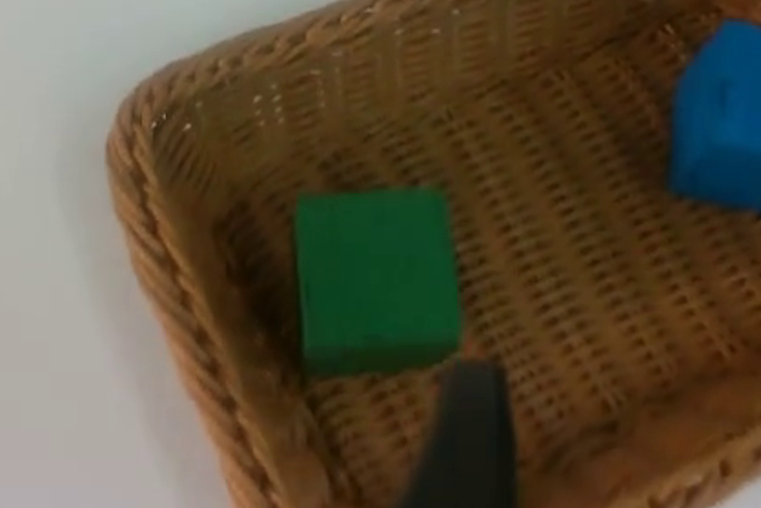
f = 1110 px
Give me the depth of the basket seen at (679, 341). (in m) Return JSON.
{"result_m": 0.404}
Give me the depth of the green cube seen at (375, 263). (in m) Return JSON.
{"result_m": 0.347}
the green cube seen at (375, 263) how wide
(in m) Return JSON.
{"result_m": 0.049}
